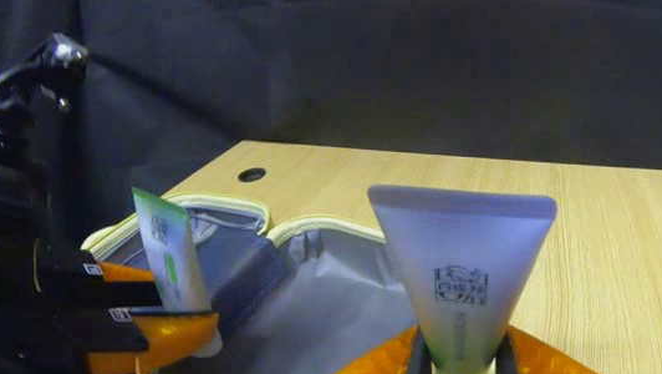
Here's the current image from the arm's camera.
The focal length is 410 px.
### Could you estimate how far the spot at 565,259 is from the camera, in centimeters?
38.1 cm

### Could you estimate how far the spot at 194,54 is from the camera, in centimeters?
72.2 cm

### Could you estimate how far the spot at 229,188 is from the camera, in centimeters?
67.2 cm

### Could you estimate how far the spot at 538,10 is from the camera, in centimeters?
45.5 cm

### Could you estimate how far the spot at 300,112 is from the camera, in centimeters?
73.6 cm

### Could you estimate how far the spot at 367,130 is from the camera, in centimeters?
70.4 cm

